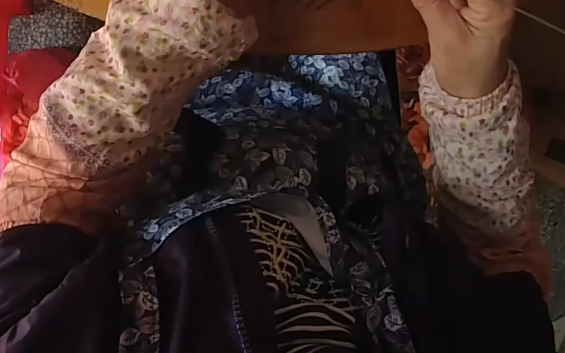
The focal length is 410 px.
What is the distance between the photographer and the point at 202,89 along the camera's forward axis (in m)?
0.454

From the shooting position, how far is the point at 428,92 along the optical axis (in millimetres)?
283

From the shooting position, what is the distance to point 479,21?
0.210 meters

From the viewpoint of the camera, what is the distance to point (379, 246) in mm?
269

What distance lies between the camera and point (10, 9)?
0.816m
